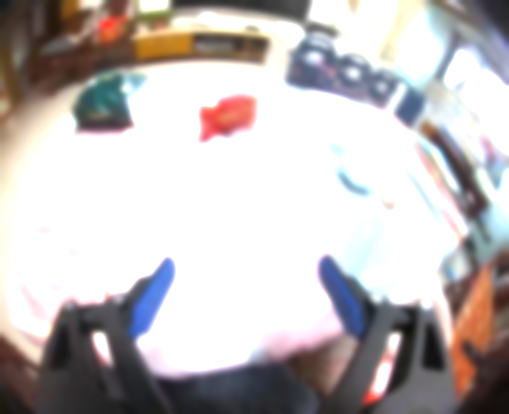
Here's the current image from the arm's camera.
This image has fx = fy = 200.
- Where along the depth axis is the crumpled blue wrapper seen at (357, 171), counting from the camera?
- The camera is 27.7 cm from the crumpled blue wrapper seen at (357, 171).
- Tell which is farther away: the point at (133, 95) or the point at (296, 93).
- Farther: the point at (296, 93)
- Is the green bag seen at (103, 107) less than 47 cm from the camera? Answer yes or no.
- yes
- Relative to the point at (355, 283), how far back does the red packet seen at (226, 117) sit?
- 19.7 cm.
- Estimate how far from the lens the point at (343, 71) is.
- The point at (343, 71) sits about 115.2 cm away.
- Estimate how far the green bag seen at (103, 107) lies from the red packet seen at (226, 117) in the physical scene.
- Just about 22.5 cm.
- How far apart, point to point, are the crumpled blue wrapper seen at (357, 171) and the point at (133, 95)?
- 39.0 cm
